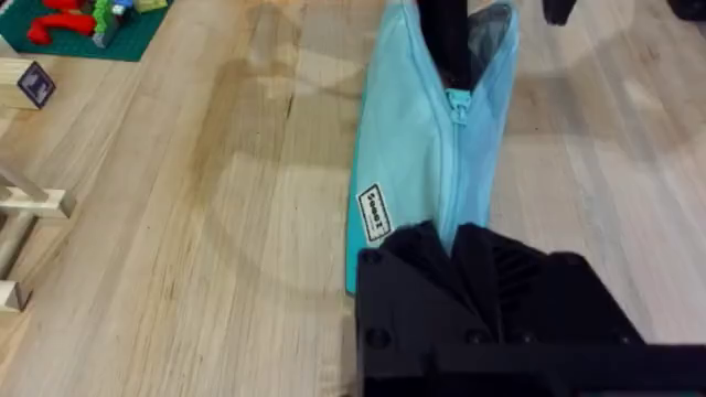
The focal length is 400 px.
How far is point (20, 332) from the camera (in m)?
0.245
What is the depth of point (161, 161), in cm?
31.4
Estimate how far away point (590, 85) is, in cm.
36.0
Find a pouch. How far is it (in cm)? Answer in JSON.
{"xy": [425, 143], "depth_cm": 22.1}
